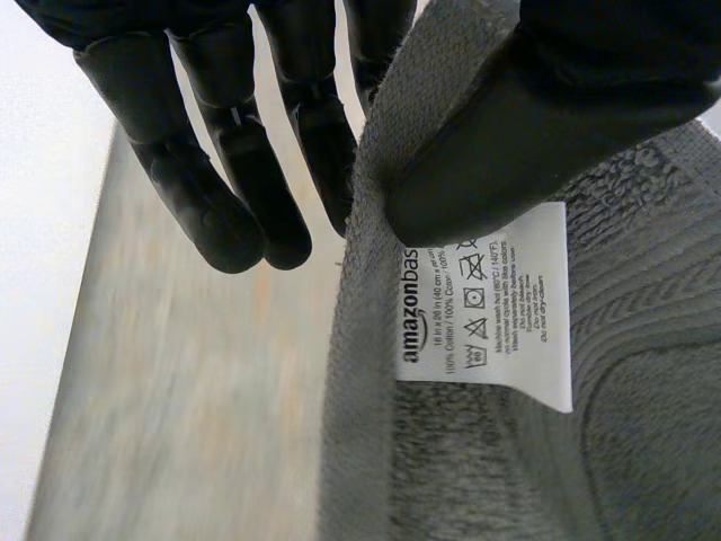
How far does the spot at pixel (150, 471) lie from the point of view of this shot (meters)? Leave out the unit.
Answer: 0.485
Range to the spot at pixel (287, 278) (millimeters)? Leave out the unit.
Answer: 578
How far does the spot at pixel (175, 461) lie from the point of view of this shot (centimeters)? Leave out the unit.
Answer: 49.2
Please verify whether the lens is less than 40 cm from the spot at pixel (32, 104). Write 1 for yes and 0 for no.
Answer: 0
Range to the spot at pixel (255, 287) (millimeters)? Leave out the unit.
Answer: 566
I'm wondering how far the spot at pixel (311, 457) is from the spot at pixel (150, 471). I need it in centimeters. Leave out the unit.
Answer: 17.8
